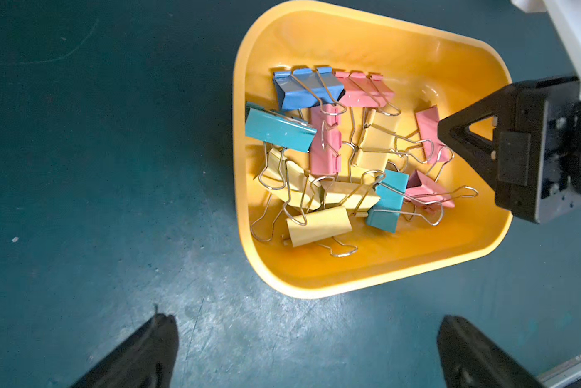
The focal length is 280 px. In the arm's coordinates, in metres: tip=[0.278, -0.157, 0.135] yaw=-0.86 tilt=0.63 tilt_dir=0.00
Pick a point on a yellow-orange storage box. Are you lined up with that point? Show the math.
Yellow-orange storage box: pixel (345, 278)
Going straight down, the gripper lands at: (261, 276)
Gap right in the image ≈ 0.054 m
Gap up in the image ≈ -0.009 m
Image right, in the arm's axes = (cos(yaw), sin(yaw)) = (cos(-0.86), sin(-0.86)) = (0.652, -0.758)
Image up, in the arm's axes = (-sin(yaw), cos(yaw)) = (0.758, 0.652)
Move = gap right * image right + gap up * image up = 0.054 * (0.652, -0.758) + (-0.009) * (0.758, 0.652) = (0.028, -0.047) m
New position = tip + move = (0.278, -0.157) + (0.028, -0.047) = (0.306, -0.204) m
Length of the move = sqrt(0.028^2 + (-0.047)^2) = 0.055 m
Lined up (within 0.02 m)? 0.055 >= 0.02, so no
